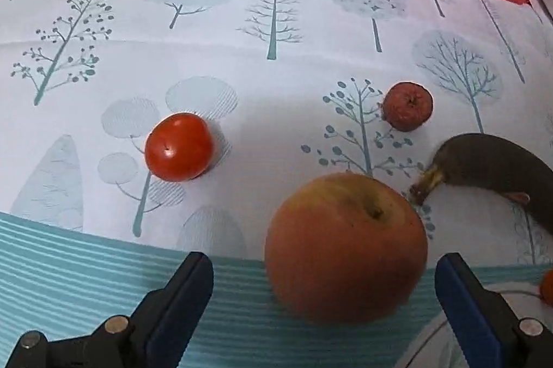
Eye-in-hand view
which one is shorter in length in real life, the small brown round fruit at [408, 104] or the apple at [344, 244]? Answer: small brown round fruit
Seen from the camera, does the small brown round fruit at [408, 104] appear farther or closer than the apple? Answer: farther
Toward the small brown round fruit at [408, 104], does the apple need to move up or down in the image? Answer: up
